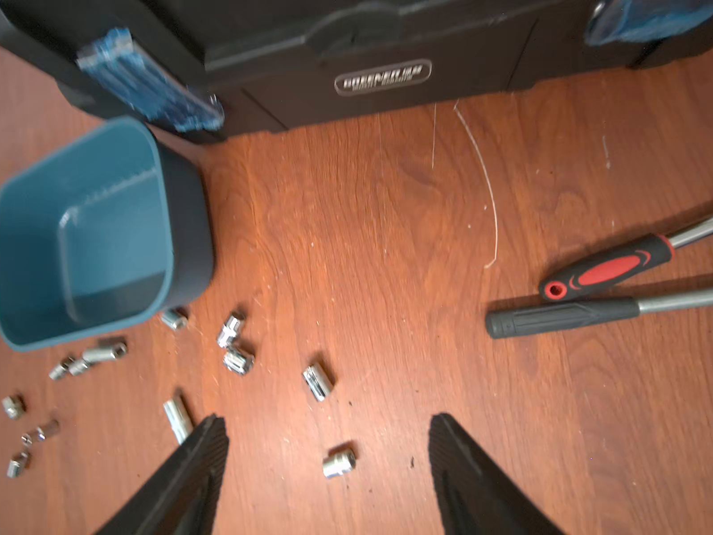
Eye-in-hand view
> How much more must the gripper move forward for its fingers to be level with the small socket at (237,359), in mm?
Roughly 137 mm
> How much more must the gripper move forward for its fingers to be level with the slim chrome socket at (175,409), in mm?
Roughly 137 mm
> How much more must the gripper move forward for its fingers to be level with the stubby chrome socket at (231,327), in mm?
Roughly 152 mm
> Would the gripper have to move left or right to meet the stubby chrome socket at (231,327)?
Left
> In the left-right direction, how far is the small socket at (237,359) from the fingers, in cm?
Left: 8.5 cm
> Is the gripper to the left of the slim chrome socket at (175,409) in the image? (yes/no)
No
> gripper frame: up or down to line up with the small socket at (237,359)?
Down
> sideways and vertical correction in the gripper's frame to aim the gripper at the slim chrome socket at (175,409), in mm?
Left: 153 mm, down: 157 mm
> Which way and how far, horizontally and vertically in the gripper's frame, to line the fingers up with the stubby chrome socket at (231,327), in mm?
Left: 91 mm, down: 77 mm
